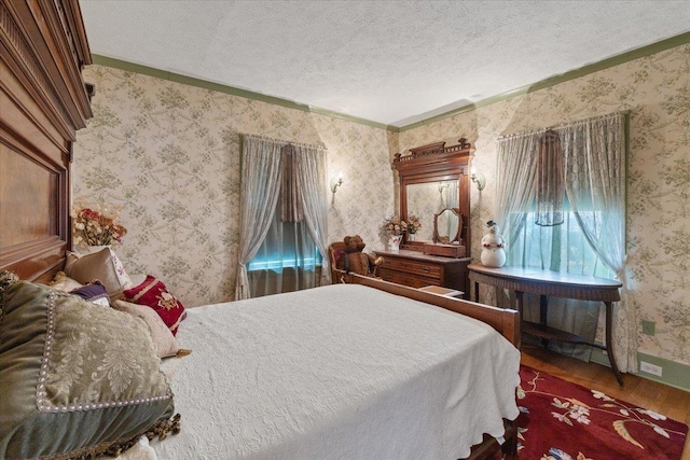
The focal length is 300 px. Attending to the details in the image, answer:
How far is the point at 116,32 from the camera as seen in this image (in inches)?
90.8

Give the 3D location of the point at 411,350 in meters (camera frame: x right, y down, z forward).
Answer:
(0.29, 0.53, 1.33)

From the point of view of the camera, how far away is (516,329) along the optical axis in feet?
5.19

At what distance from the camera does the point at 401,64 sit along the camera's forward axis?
2.73m

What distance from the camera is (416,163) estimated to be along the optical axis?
4227 millimetres

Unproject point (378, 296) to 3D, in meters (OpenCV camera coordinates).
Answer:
(0.24, 0.48, 2.19)

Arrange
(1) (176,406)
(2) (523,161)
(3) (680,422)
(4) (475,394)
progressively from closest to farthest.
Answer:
(1) (176,406) → (4) (475,394) → (3) (680,422) → (2) (523,161)

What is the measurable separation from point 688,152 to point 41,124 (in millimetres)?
3931

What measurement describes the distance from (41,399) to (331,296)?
1726 mm

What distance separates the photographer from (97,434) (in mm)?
657

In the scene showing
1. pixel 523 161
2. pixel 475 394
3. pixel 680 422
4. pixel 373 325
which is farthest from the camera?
pixel 523 161

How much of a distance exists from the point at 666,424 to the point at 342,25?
11.1ft

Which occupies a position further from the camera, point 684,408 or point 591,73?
point 591,73

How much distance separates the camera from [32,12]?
2.59 feet

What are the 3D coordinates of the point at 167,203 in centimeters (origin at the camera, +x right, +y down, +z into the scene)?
(-171, -26, 294)

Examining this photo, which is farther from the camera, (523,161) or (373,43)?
(523,161)

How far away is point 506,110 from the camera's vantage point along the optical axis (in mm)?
3383

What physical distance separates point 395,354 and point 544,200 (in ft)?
8.30

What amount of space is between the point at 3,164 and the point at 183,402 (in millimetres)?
926

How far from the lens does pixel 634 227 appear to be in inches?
101

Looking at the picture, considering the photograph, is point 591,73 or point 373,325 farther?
point 591,73

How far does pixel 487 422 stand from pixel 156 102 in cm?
349

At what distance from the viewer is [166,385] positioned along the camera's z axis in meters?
0.81
